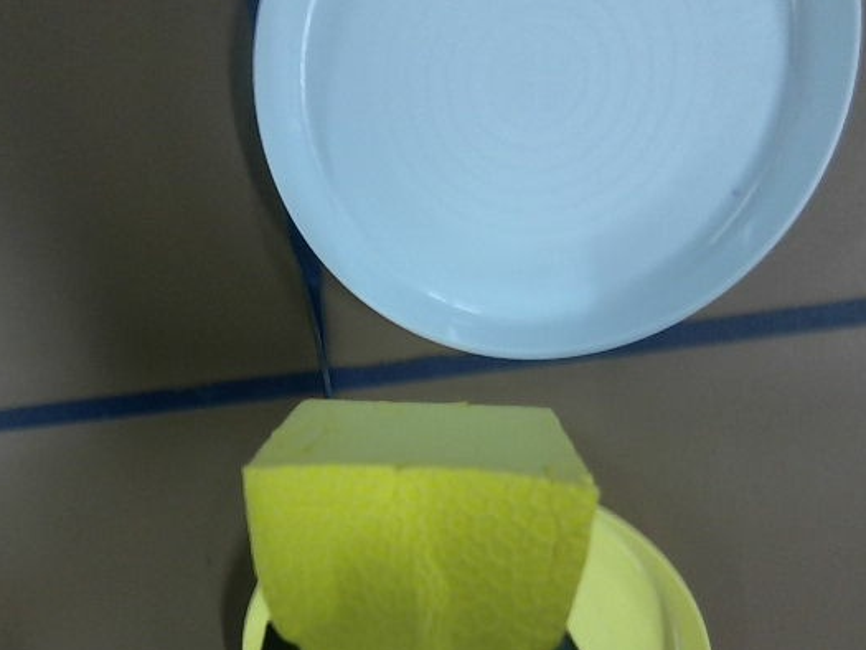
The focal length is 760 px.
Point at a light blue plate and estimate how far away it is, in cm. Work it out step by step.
Location: (551, 154)
Endpoints: (276, 190), (814, 190)
Size in the image = 814 - 276 = 538 px
Real size ≈ 18.3 cm
Distance = focal length · real size / size in the image = 760 · 18.3 / 538 = 25.9 cm
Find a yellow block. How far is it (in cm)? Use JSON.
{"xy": [419, 565], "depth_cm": 13.6}
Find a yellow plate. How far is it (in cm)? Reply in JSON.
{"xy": [640, 621], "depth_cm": 31.2}
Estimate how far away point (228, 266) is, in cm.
29.6
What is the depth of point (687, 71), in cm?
25.3
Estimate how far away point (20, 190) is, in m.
0.299
